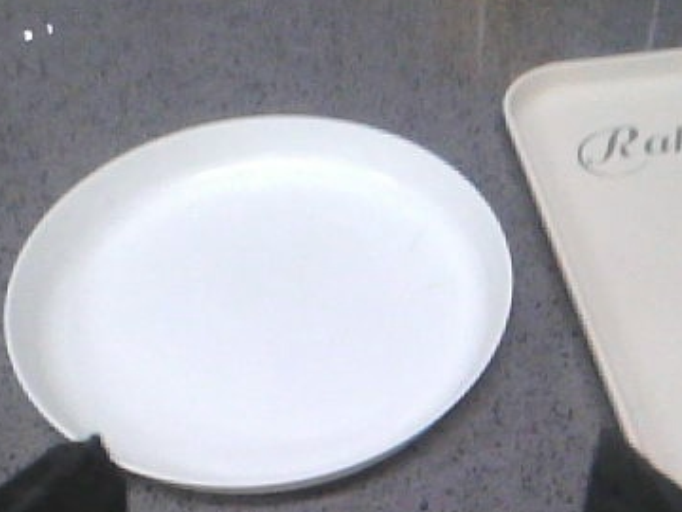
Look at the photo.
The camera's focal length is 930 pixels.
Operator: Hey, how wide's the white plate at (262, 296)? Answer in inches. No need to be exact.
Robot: 7
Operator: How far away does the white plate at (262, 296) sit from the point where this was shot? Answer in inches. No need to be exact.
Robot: 14
